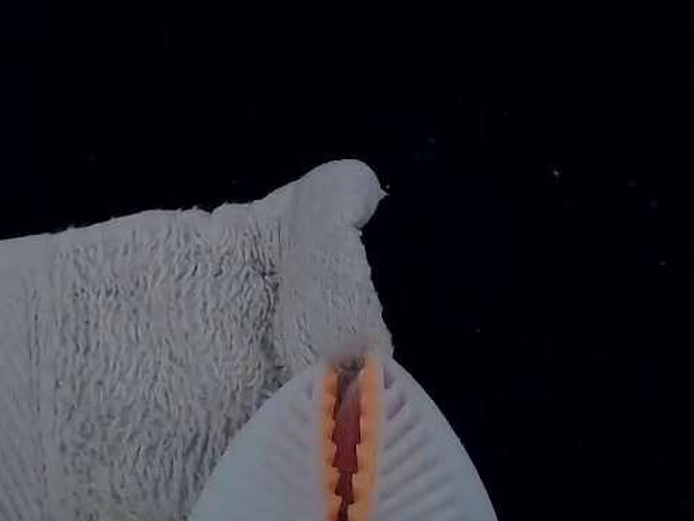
> What distance is the spot at pixel <41, 334> from the camera at?
5.0 inches
> What distance is the spot at pixel <238, 363> from the camera at?
4.9 inches
> What distance is the spot at pixel <175, 514> from the camera at?
4.6 inches
> What distance is the spot at pixel <213, 228> from the camera at?
5.2 inches
> What distance is the spot at pixel <168, 304> from the camera at?
5.0 inches
> What distance is the spot at pixel <242, 499> from the camera at?
4.4 inches
